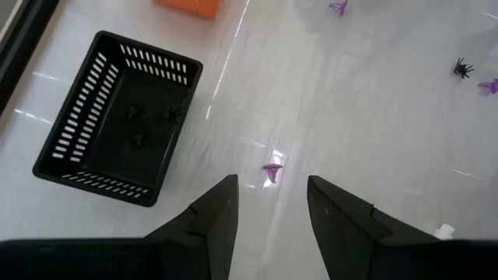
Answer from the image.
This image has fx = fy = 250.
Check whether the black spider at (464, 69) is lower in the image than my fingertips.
No

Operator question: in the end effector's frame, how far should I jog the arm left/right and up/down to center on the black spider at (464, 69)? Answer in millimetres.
Right: 310 millimetres and up: 31 millimetres

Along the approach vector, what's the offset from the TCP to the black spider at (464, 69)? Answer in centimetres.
29.6 centimetres

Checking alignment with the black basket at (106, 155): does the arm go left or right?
Left

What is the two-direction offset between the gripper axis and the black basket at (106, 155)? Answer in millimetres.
Left: 174 millimetres and down: 54 millimetres

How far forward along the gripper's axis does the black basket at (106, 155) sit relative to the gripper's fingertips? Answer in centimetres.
16.3 centimetres

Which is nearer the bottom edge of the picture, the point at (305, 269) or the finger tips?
The point at (305, 269)

